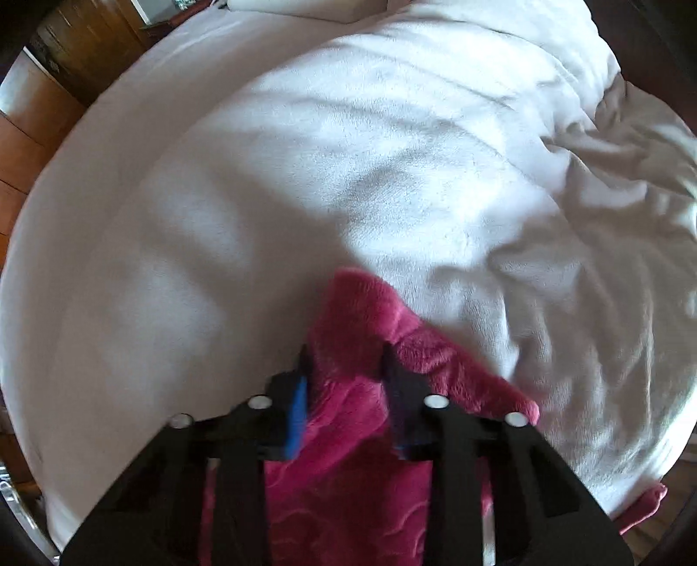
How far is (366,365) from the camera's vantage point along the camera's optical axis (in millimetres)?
108

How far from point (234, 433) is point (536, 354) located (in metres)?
0.174

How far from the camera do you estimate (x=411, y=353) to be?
0.387 ft

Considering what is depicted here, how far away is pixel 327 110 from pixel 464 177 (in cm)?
10.5

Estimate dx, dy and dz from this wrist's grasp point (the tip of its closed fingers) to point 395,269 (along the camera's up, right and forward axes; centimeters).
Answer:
(4.6, 2.6, 2.2)

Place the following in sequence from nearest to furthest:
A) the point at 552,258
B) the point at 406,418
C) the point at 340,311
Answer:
the point at 406,418 < the point at 340,311 < the point at 552,258

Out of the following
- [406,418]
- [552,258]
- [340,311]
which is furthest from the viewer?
[552,258]

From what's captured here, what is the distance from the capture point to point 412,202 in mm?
158

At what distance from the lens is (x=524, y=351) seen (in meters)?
0.144

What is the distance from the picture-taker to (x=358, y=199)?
0.510 feet

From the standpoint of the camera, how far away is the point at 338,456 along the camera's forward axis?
11.6 cm

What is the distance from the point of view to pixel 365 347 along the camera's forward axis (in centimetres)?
11.0

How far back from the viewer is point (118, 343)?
140 millimetres

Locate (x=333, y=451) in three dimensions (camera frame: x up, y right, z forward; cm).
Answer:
(-7.9, -0.7, 11.4)

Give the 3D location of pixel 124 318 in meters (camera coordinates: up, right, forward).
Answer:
(-0.022, -0.157, 0.142)

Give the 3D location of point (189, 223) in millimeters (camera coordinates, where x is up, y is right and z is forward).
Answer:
(41, -102, 150)

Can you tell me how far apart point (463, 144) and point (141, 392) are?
0.289 m

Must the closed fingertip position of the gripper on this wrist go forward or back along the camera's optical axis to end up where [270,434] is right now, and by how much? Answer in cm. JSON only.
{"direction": "back", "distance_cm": 6.2}

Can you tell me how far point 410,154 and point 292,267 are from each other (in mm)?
105

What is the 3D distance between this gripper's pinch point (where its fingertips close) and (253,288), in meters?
0.067

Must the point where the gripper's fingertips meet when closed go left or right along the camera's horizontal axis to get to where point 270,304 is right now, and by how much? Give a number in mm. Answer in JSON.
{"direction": "left", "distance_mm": 44}

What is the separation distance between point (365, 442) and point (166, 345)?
5.20 inches

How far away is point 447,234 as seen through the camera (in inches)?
6.24

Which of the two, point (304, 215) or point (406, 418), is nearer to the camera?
point (406, 418)

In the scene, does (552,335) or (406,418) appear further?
(552,335)

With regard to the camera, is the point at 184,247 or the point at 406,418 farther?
the point at 184,247

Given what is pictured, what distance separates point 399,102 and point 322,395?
0.631 feet
